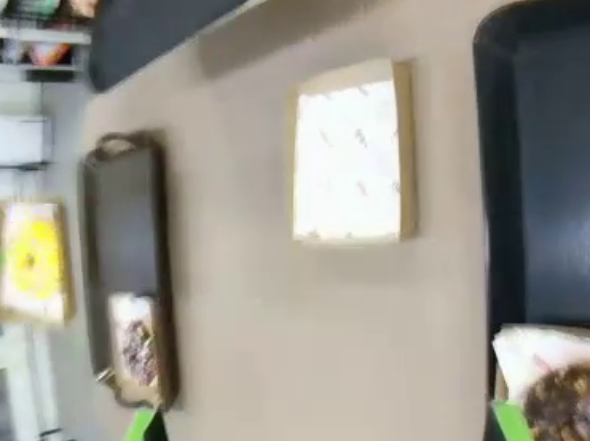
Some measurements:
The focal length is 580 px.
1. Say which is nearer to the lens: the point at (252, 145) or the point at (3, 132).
The point at (252, 145).
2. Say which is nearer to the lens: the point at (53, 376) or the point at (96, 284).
The point at (96, 284).
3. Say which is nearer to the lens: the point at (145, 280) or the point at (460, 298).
The point at (460, 298).
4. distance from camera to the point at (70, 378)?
I'd estimate 3581mm.
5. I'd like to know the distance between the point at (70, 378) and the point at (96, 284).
The distance is about 3029mm.
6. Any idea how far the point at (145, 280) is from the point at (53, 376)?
Around 3619mm.
